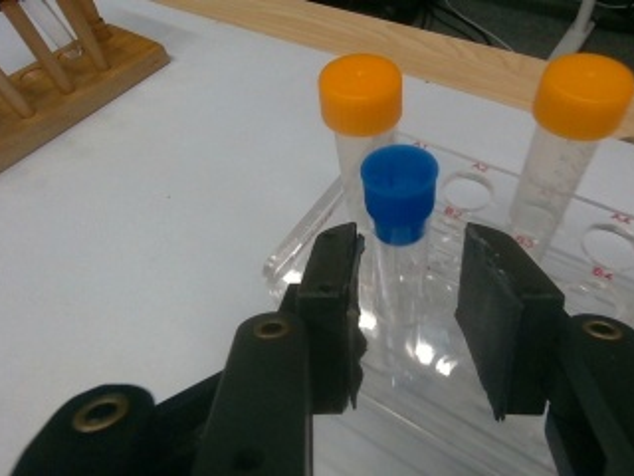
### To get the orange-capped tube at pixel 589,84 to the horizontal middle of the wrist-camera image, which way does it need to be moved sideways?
Left.

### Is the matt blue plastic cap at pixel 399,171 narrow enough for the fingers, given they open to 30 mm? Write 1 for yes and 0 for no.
1

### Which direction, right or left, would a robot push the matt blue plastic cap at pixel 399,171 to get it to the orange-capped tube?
Right.

